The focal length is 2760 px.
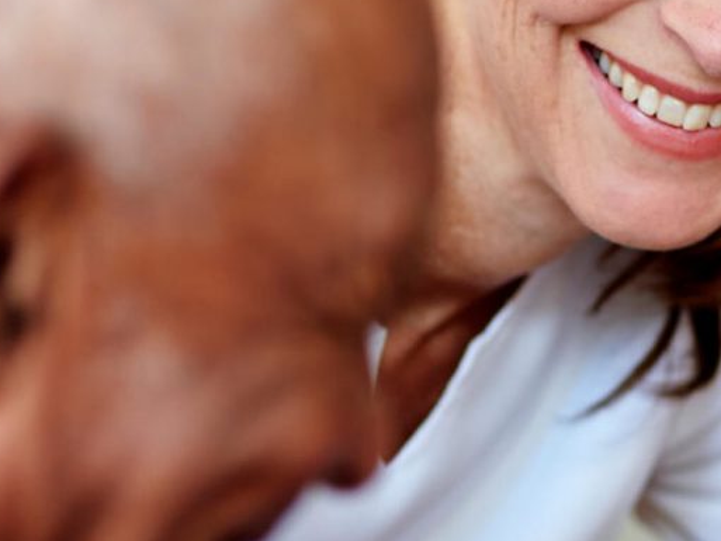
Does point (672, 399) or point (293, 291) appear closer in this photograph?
point (293, 291)

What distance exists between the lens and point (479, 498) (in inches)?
57.1

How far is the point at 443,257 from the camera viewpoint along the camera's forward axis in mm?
1377

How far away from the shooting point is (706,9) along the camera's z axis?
1.17 metres

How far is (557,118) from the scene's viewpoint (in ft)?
4.11

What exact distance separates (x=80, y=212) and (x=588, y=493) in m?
0.90

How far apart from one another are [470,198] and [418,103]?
0.72 m

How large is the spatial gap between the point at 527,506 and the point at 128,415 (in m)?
0.88

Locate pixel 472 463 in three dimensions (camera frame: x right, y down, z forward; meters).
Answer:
(0.06, 0.10, 1.44)

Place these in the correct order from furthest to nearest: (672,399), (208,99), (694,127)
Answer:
(672,399), (694,127), (208,99)

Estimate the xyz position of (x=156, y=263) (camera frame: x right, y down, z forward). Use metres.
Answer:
(-0.04, 0.00, 0.59)

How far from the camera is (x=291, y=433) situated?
61 cm

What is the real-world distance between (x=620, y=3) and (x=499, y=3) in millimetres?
77

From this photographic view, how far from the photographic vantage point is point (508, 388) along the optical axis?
1428 mm

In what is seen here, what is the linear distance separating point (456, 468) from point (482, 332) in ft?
0.25

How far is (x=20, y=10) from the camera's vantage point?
585mm

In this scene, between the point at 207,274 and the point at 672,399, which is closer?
the point at 207,274

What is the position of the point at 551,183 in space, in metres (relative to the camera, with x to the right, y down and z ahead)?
(0.09, -0.04, 1.28)

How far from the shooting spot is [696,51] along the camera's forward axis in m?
1.18

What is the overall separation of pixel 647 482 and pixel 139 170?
988 mm

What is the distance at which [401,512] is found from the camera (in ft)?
4.59

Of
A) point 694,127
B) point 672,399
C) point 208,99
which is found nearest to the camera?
point 208,99
